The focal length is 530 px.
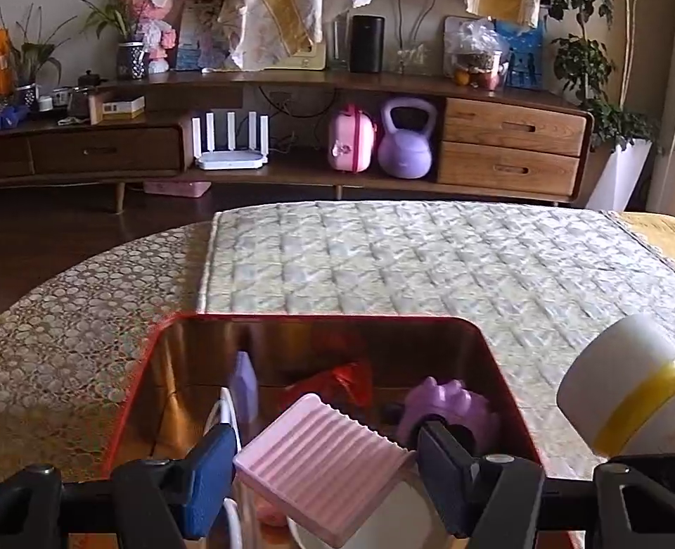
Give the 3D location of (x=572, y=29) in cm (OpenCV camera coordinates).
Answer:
(86.5, -91.5, 165.8)

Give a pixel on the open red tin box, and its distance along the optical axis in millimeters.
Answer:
[501,381], 251 millimeters

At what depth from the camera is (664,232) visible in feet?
2.086

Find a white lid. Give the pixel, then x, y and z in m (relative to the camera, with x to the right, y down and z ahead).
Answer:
[389, 543], at (0.023, 0.114, 0.203)

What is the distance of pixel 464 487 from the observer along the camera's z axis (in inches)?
4.16

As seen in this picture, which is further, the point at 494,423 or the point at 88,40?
the point at 88,40

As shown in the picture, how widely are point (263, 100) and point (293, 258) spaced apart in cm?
153.8

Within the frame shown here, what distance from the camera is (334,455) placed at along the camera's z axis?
6.01 inches

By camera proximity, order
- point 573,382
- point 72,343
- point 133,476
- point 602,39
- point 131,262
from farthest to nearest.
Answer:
point 602,39
point 131,262
point 72,343
point 573,382
point 133,476

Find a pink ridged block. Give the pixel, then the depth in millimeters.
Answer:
(323, 476), 146 millimeters

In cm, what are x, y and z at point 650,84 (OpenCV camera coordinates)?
(119.3, -74.4, 166.3)

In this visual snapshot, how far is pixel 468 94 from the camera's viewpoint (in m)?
1.604

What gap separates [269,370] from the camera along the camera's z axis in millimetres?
306

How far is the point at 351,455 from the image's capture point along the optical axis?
15.2 centimetres

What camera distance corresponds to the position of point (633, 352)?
139 mm

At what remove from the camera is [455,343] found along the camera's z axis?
30.1 cm

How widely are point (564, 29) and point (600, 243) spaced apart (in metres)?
1.508

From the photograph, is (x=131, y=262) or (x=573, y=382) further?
(x=131, y=262)

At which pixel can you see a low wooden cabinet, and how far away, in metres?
[261, 141], 1.780 metres

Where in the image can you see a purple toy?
(444,410)

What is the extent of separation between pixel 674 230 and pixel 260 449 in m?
0.713

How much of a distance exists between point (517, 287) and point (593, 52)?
158.5 cm
